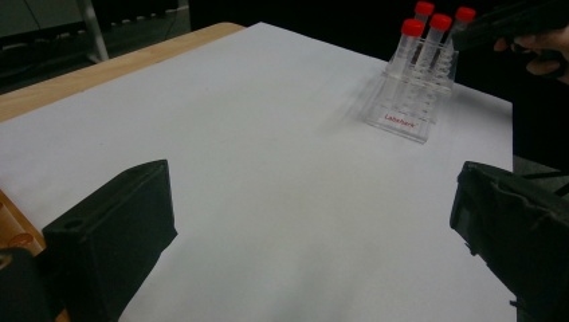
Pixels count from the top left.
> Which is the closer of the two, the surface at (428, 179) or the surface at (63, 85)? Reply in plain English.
Between the surface at (428, 179) and the surface at (63, 85), the one closer to the camera is the surface at (428, 179).
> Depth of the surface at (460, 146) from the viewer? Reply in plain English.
In this image, the depth of the surface at (460, 146) is roughly 36.6 cm.
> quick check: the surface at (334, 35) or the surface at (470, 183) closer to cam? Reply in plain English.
Comparing how far the surface at (334, 35) and the surface at (470, 183) are from the camera, the nearer is the surface at (470, 183).
